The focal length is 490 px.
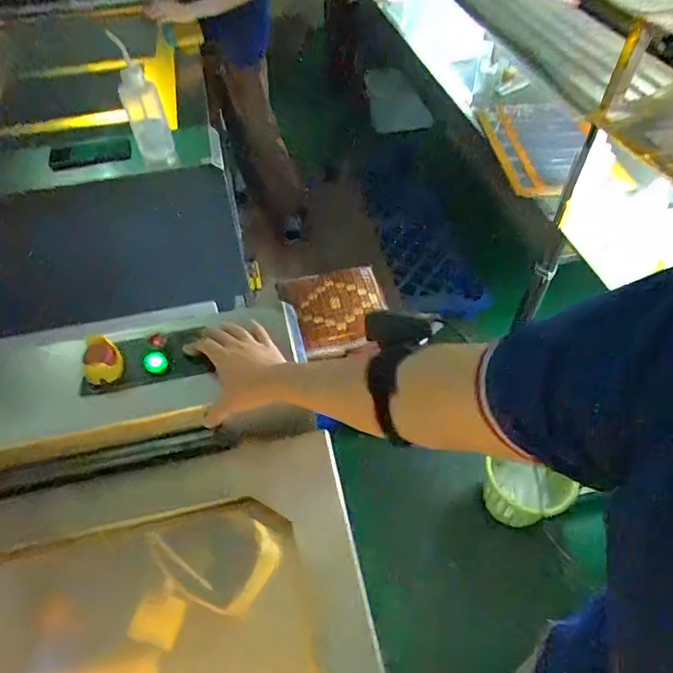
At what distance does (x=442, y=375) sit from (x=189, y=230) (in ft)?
2.855

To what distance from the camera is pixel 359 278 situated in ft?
4.796

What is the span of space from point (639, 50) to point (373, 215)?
3.309 feet

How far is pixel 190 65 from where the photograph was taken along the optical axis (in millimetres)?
1639

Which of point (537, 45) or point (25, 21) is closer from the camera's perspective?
point (537, 45)

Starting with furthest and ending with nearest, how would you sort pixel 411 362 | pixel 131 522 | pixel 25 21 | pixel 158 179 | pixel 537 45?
1. pixel 25 21
2. pixel 537 45
3. pixel 158 179
4. pixel 131 522
5. pixel 411 362

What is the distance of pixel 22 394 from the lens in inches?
38.50

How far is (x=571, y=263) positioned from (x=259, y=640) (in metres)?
1.242

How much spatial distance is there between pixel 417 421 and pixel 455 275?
1423mm

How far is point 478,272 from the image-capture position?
1.834 meters

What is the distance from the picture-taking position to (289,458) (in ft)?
2.276

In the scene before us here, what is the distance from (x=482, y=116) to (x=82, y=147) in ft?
4.341

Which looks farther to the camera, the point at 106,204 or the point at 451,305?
the point at 451,305

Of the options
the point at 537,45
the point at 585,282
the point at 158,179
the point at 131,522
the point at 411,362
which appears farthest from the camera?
the point at 585,282

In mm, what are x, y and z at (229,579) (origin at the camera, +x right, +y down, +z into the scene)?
(-158, 361, 731)

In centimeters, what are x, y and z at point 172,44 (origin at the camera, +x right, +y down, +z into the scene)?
(-54.9, -97.5, 165.0)

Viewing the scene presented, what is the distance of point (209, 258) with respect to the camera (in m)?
1.232

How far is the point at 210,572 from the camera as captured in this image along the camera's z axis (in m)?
0.728

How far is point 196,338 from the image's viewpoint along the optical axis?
27.36 inches

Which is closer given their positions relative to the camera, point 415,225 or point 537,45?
point 537,45

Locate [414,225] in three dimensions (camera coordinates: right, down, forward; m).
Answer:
(0.279, -0.396, 1.755)

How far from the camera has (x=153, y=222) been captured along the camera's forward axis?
3.719ft

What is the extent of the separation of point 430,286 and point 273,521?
1.398 metres
